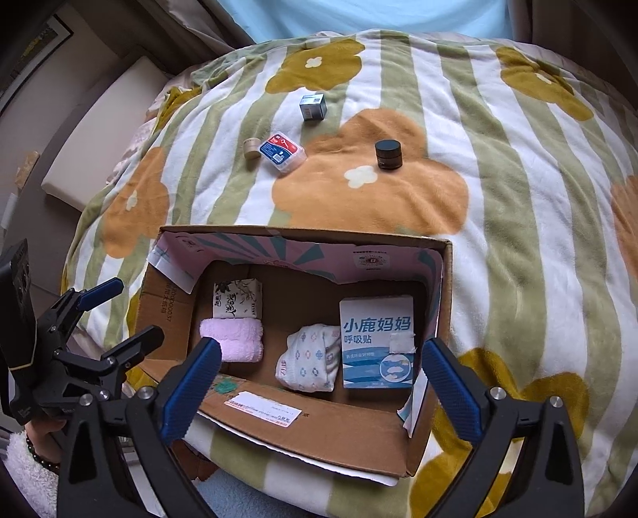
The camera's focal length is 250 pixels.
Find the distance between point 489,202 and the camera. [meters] Its depth is about 0.221 meters.
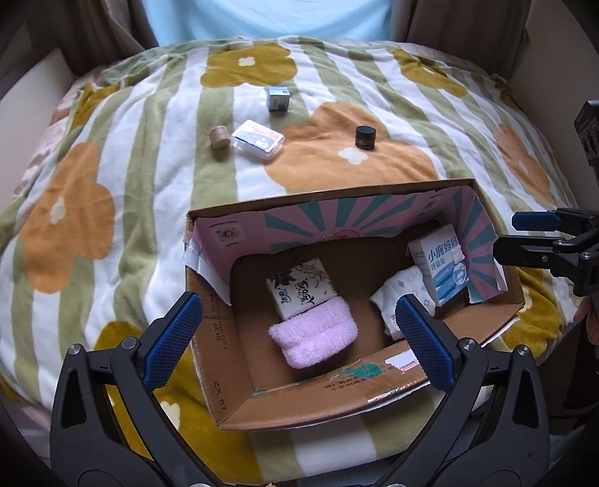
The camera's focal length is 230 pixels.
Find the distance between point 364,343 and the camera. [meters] Its depth is about 0.223 meters.
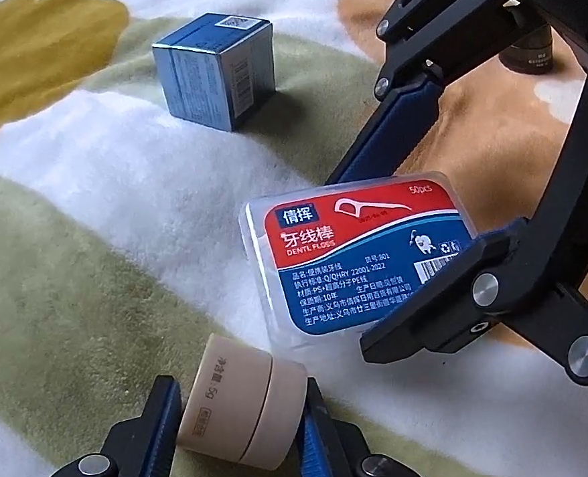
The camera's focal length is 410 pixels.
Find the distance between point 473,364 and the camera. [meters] Its depth is about 0.125 meters.
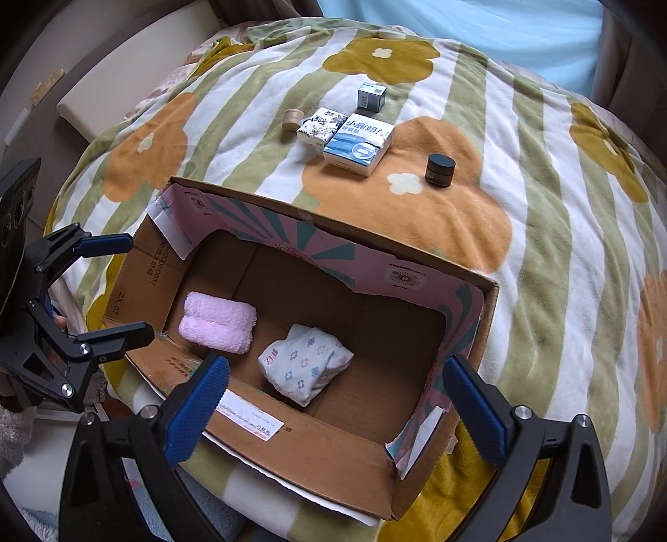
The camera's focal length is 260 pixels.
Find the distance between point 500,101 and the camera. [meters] Its depth is about 0.301 meters.
